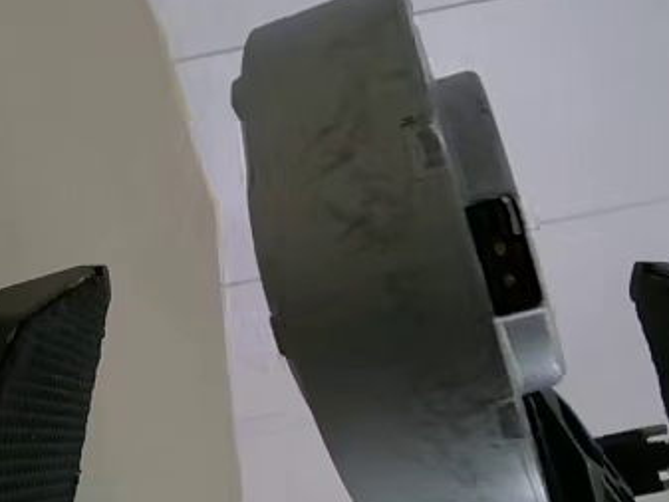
Are the camera and point (487, 195) more than 200 mm apart?
no
How far off is point (660, 274) from point (413, 251), in millimetres? A rough figure will do.
30 mm
Need the closer of point (72, 294) and point (535, 0) to the camera.
point (72, 294)
How far away does point (660, 274) sit from the point where this was shot, in millimetres? A rough figure will do.
96 mm
Could you check if point (413, 251) is closer to the camera than 200 mm?
yes
Check whether the distance from the camera to point (338, 328) is below 50 mm.
no
Say whether point (398, 308) is located less than 200 mm from the camera that shot this.
yes
